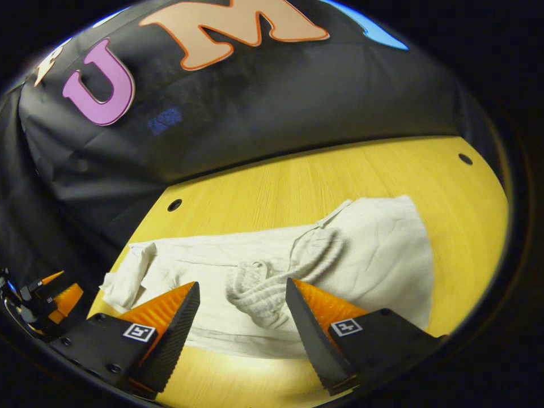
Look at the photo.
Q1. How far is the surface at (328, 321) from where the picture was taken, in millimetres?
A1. The surface at (328, 321) sits about 82 millimetres away.

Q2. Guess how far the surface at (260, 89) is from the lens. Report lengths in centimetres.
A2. 32.3 centimetres, roughly.

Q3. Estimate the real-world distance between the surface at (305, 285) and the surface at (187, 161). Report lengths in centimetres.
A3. They're about 50.6 centimetres apart.

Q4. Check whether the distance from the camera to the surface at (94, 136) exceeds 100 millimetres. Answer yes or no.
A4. yes

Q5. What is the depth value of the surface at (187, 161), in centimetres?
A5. Approximately 48.9 centimetres.

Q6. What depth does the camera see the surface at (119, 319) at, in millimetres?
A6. Around 50 millimetres.

